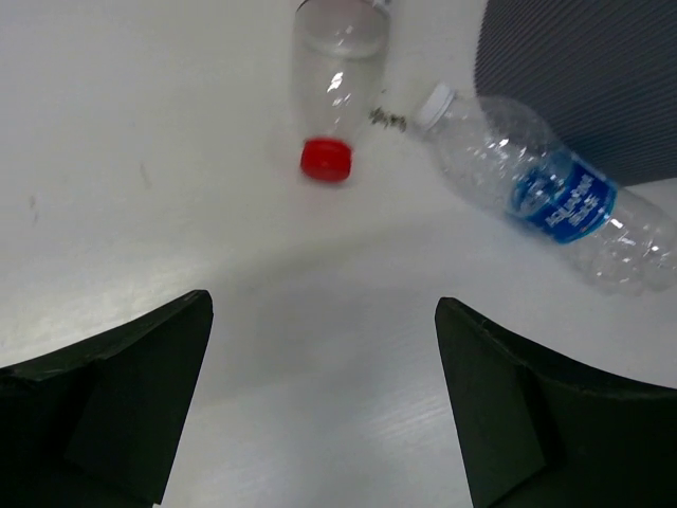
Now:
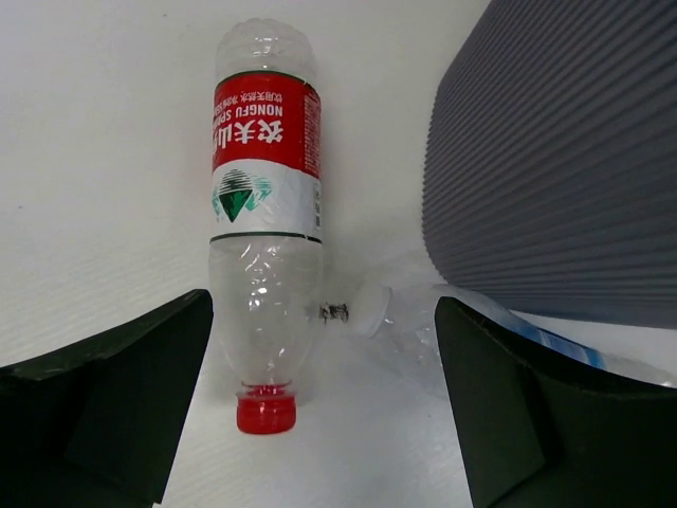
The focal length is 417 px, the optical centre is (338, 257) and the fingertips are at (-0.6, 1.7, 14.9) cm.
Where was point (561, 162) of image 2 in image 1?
out of view
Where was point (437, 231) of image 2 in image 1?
[495, 61]
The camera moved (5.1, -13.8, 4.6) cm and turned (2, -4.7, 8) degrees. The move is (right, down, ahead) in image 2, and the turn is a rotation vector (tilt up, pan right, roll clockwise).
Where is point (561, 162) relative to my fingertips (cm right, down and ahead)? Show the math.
Match in image 1: out of view, so can't triangulate
Depth by eye: about 14.8 cm
Right of the camera = (x - centre x) * depth / focal length = (561 - 338) * 14.8 / 417 = 7.9 cm
Down from the camera = (y - centre y) * depth / focal length = (162 - 257) * 14.8 / 417 = -3.4 cm
From the fingertips = (right, down, depth) - fingertips = (7.9, -3.4, 14.8) - (-0.6, 1.7, 14.9) = (8.5, -5.1, -0.1) cm
Between the fingers? no
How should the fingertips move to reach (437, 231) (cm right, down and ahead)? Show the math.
Match in image 1: (495, 61)
Lens distortion: small
With the camera's turn undone = (495, 61) rotated by (-2, 4.7, -8) degrees = (503, 50)
Disparity in y = 50 - 231 = -181 px
Pixels from centre = 50 - 257 = -207 px
Depth = (focal length * move down - pixels from centre * move ahead) / disparity = (417 * (-13.8) - (-207) * 4.6) / (-181) = (-5754.6 - (-952.2)) / (-181) = -4802.4 / (-181) = 26.5 cm
Right of the camera = (x - centre x) * depth / focal length = (437 - 338) * 26.5 / 417 = 6.3 cm
Down from the camera = (y - centre y) * depth / focal length = (231 - 257) * 26.5 / 417 = -1.7 cm
From the fingertips = (right, down, depth) - fingertips = (6.3, -1.7, 26.5) - (-0.6, 1.7, 14.9) = (6.9, -3.4, 11.6) cm
Between the fingers? no
